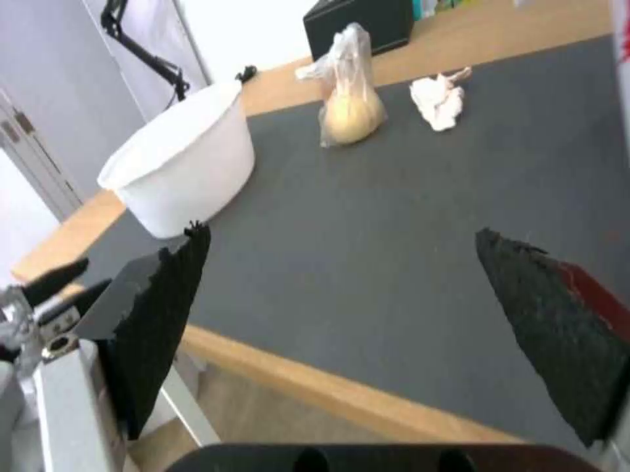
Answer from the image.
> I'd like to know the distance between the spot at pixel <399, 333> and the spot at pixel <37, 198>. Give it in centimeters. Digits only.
105.8
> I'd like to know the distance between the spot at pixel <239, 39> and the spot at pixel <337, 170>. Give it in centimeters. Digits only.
72.0
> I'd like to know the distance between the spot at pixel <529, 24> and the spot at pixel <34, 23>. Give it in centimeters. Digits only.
134.0
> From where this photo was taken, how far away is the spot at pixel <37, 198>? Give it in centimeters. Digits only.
88.4
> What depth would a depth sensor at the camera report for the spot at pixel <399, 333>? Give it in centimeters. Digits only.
23.5
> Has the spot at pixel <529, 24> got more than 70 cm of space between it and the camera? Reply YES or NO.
NO
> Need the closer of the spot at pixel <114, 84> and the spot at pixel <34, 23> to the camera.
spot at pixel <34, 23>
